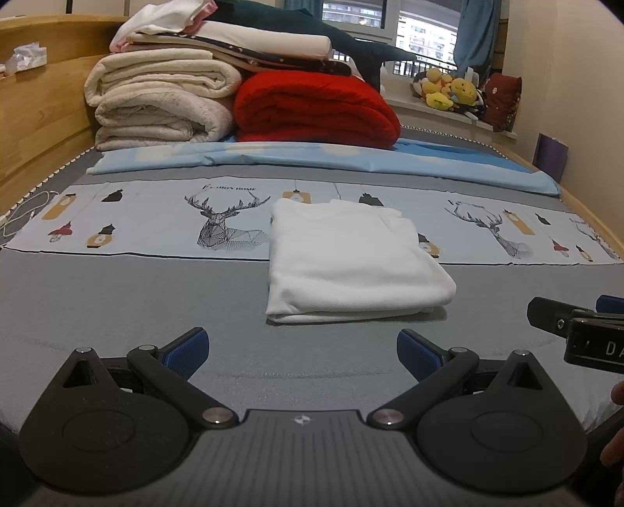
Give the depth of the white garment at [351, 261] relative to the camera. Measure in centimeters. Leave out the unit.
37.7
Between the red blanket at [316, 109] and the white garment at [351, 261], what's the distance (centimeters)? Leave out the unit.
67.1
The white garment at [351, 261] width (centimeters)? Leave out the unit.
23.2
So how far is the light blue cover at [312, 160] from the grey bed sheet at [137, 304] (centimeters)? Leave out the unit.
60.8
